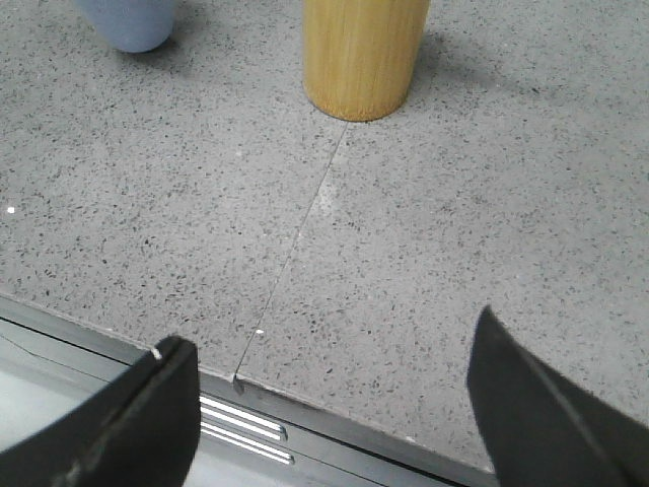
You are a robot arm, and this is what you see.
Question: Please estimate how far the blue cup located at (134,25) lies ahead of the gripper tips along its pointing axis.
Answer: ~28.0 cm

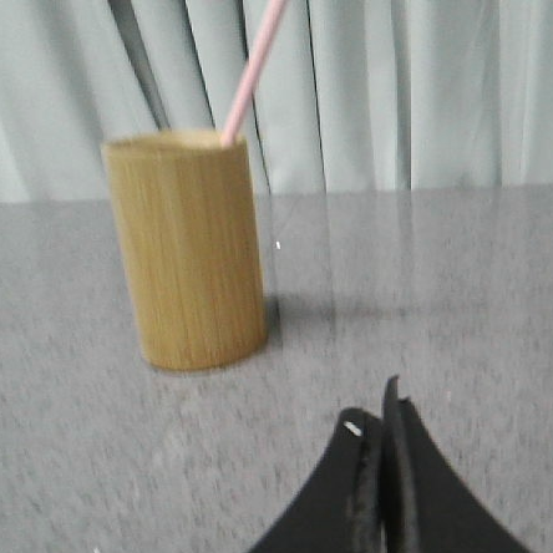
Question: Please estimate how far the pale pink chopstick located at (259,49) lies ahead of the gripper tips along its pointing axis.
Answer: ~24.9 cm

